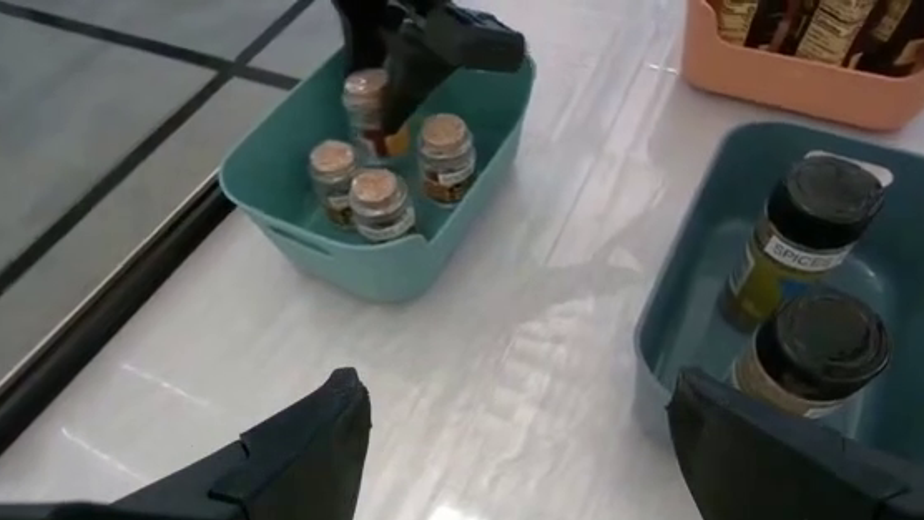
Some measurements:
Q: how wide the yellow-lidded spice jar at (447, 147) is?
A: 4 centimetres.
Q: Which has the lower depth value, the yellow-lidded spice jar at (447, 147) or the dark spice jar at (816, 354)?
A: The dark spice jar.
